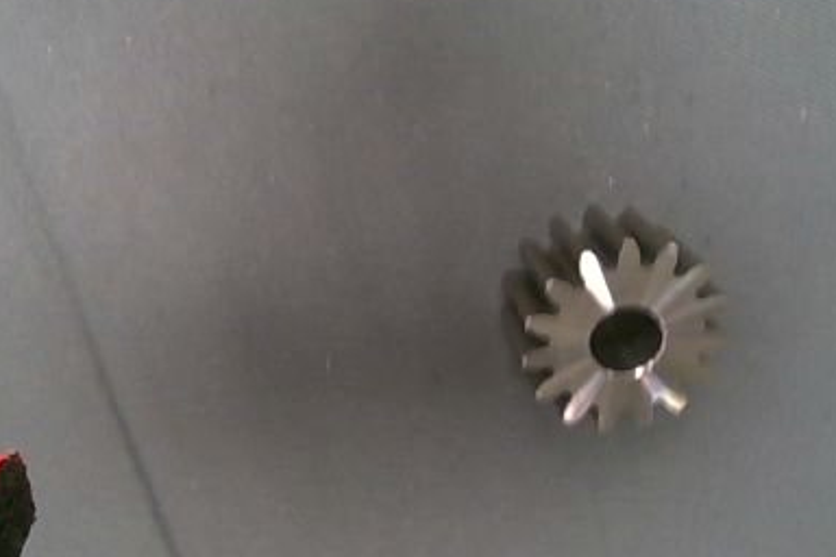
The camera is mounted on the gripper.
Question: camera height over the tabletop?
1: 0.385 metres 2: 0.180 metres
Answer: 2

